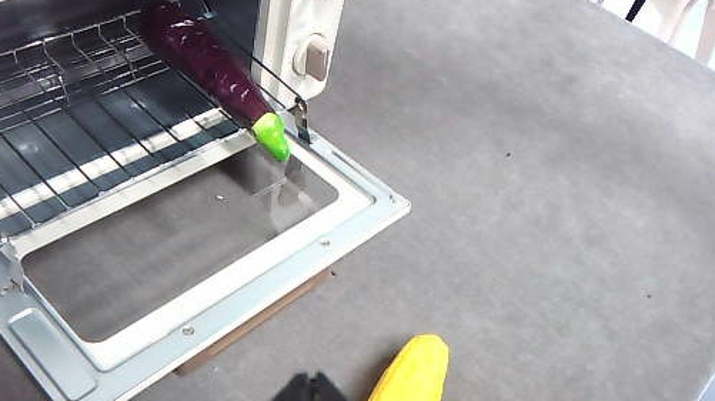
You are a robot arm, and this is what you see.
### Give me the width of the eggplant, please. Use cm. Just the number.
3.3

